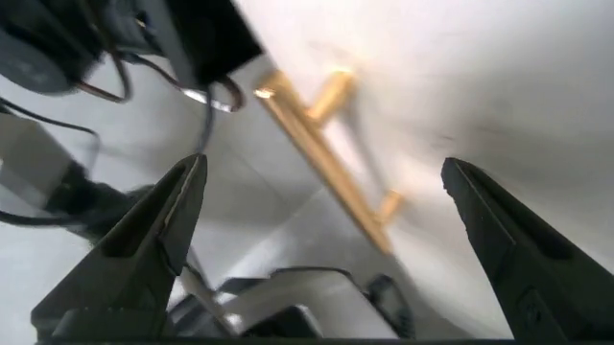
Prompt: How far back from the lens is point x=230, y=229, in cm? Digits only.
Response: 86.3

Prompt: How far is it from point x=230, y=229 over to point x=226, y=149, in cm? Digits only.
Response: 25.6

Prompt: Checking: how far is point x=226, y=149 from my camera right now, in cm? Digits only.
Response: 72.0

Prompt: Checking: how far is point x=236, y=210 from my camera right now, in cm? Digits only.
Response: 83.6

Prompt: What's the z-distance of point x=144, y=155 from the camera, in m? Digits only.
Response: 0.626

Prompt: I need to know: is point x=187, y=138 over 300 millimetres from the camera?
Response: yes

